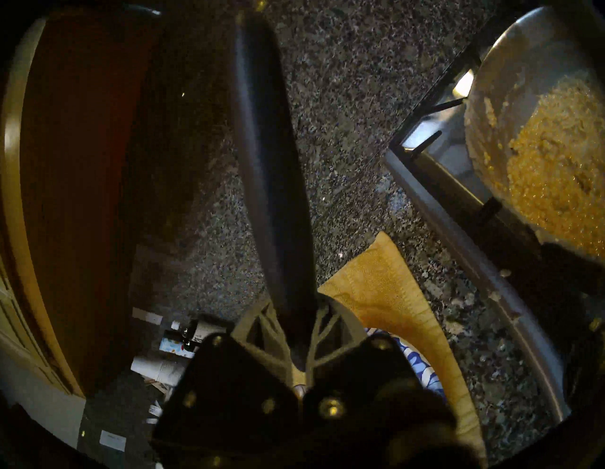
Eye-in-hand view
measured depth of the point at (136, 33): 0.244 meters.
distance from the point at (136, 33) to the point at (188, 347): 0.894 meters.
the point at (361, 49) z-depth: 0.352 meters.
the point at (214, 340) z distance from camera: 0.078 meters.
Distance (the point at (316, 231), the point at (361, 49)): 0.385 meters.
